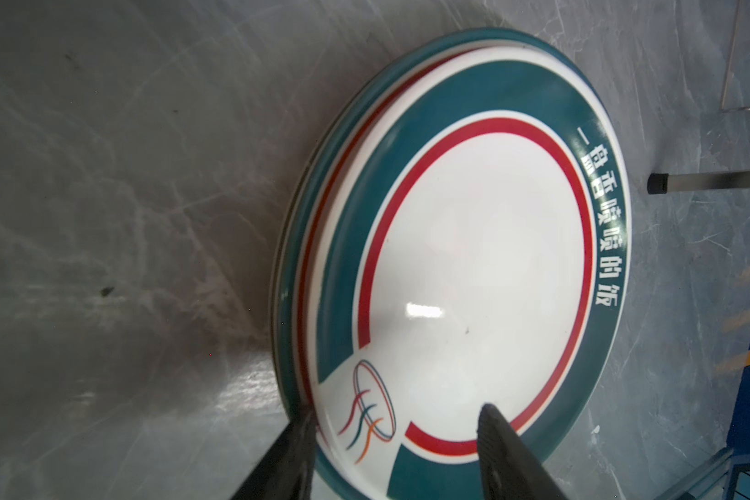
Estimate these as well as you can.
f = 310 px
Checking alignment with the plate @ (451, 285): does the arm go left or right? right
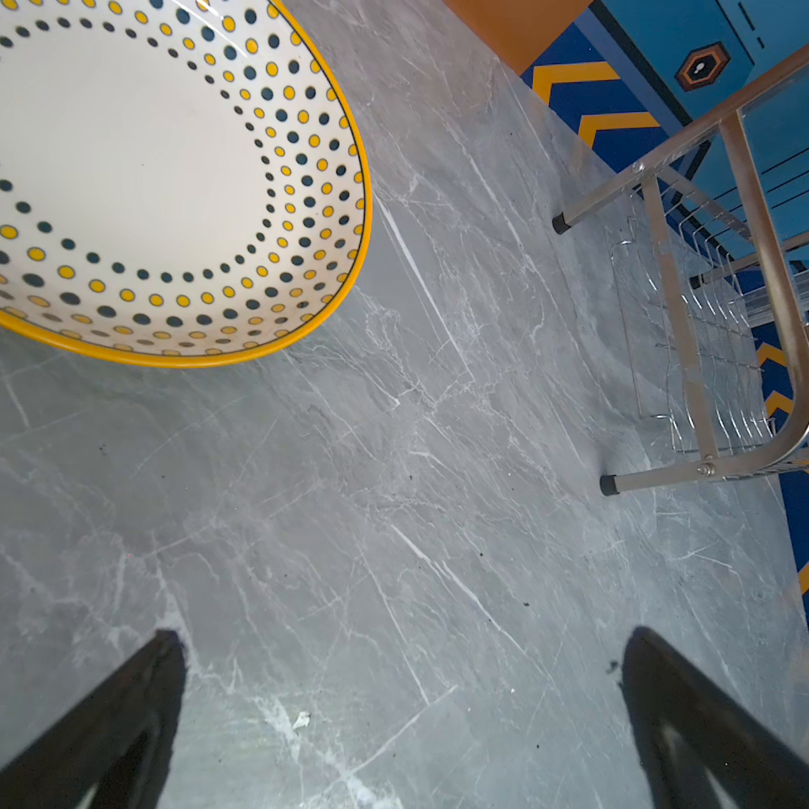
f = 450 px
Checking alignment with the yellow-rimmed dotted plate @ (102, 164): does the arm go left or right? left
